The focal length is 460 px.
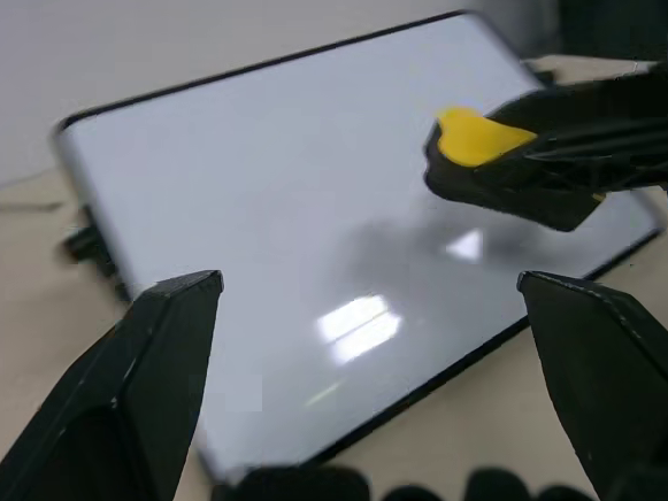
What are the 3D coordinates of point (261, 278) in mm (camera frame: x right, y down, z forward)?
(-34, 13, 215)

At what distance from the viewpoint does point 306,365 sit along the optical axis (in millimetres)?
201

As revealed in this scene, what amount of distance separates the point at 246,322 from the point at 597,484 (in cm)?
15.5

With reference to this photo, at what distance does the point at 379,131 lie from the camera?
0.871 ft

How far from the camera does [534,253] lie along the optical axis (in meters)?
0.245

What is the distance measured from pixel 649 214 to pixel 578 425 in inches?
9.81

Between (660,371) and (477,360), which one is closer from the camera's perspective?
(660,371)

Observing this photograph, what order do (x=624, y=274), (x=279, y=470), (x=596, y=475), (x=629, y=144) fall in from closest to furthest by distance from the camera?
(x=279, y=470), (x=596, y=475), (x=629, y=144), (x=624, y=274)

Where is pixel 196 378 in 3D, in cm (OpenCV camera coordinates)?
(-2.6, 2.4, 8.5)

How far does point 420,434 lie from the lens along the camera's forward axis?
0.630 feet

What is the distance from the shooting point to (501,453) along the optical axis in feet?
0.596

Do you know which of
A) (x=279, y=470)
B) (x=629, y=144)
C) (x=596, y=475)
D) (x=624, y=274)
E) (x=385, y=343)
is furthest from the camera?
(x=624, y=274)

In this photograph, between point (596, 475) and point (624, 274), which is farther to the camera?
point (624, 274)

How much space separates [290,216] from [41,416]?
0.179 metres

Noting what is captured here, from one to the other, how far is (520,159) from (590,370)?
9.7 centimetres

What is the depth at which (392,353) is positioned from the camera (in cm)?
21.0

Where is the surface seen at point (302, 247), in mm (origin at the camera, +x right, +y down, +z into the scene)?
(-15, -1, 225)

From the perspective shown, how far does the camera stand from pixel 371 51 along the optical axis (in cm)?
29.5

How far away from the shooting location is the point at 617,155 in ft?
0.472

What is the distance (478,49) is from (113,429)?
328mm

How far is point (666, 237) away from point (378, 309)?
0.204m

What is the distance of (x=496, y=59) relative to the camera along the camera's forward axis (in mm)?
311

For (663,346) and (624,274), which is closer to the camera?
(663,346)
